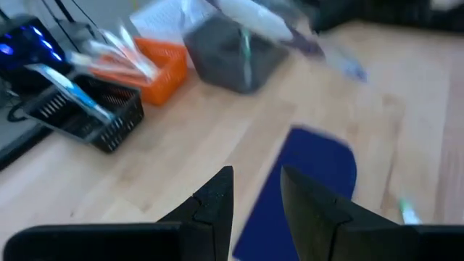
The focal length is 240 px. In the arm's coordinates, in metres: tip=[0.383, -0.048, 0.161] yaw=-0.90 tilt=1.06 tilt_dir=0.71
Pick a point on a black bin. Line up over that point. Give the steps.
Black bin: pixel (51, 109)
Going straight down, the gripper lands at: (255, 259)
Error right in the image ≈ -0.320 m
Error up in the image ≈ 0.217 m
Image right, in the arm's axes = (cos(yaw), sin(yaw)) = (cos(-0.90), sin(-0.90)) = (0.622, -0.783)
Image up, in the arm's axes = (-sin(yaw), cos(yaw)) = (0.783, 0.622)
Move = error right × image right + error up × image up = -0.320 × (0.622, -0.783) + 0.217 × (0.783, 0.622) = (-0.029, 0.386) m
Goal = tip + move = (0.383, -0.048) + (-0.029, 0.386) = (0.354, 0.338) m
Length of the move = √((-0.029)² + 0.386²) = 0.387 m
Lined up already (within 0.02 m)? 0.387 ≥ 0.02, so no
